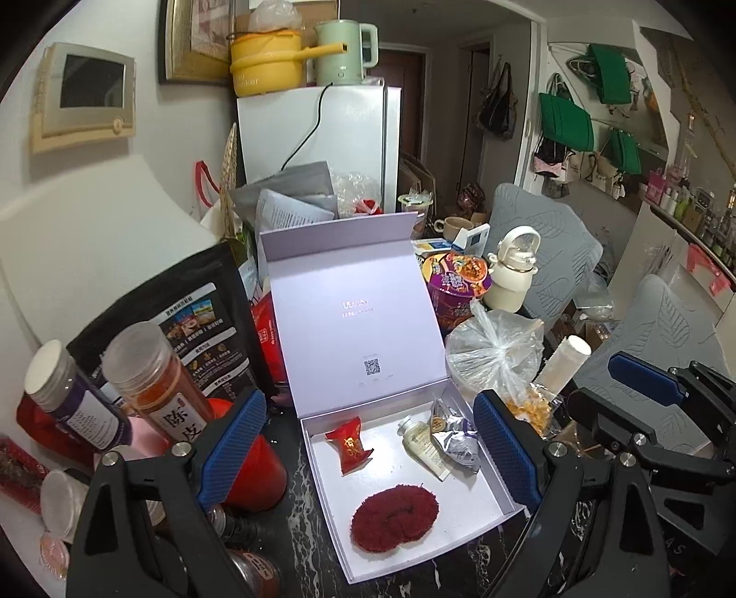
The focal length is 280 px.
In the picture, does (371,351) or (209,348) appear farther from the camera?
(371,351)

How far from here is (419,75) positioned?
266.1 centimetres

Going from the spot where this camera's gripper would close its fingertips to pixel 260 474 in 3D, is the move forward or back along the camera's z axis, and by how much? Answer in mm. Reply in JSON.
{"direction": "forward", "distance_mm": 114}

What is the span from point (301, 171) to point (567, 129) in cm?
173.3

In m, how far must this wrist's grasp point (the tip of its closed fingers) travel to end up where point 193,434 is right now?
0.167

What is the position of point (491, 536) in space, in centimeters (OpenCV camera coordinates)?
(16.6, 29.6, 25.6)

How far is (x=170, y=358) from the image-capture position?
0.162 m

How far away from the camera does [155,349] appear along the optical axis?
15.0cm

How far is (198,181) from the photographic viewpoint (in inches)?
23.30

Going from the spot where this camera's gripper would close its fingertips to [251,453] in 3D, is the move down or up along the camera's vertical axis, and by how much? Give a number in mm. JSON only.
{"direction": "down", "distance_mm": 101}

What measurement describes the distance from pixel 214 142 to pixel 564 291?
1.059 metres

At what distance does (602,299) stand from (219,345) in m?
1.902

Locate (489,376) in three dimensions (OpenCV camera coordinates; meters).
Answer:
(0.166, 0.087, 0.350)

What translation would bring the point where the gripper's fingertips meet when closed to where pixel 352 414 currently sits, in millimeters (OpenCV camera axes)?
(-19, 105, 236)

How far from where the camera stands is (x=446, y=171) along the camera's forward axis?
9.790 feet

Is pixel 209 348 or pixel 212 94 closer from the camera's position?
pixel 209 348

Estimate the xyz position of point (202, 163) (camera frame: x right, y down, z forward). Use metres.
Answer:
(-0.439, -0.395, 0.589)

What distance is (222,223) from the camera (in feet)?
1.461

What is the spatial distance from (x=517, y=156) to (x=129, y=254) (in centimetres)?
210.7

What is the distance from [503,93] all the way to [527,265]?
75.59 inches

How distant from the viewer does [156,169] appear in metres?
0.390

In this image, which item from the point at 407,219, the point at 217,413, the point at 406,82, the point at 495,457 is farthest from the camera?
the point at 406,82

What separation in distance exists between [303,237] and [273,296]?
0.297 feet

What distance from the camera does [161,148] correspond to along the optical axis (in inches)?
15.49

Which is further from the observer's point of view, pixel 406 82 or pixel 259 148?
pixel 406 82

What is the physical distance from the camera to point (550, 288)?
60.8 cm

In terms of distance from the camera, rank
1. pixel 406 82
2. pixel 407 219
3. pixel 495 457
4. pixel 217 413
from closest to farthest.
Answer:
1. pixel 495 457
2. pixel 217 413
3. pixel 407 219
4. pixel 406 82
